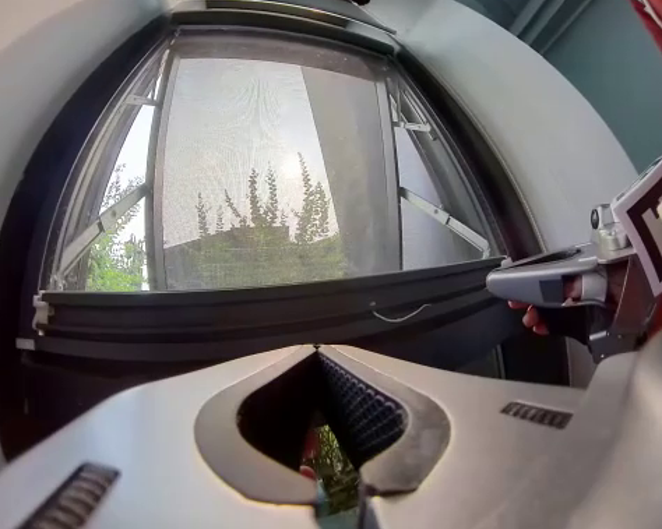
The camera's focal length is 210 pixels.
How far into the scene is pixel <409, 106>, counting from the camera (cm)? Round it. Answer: Approximately 50 centimeters
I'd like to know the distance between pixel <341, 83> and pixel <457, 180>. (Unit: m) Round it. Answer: Approximately 0.48 meters
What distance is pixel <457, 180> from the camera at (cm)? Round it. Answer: Approximately 41 centimeters
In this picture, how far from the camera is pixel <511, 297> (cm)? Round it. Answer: Approximately 15 centimeters
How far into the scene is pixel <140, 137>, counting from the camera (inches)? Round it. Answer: Approximately 12 inches
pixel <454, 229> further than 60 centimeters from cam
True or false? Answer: False
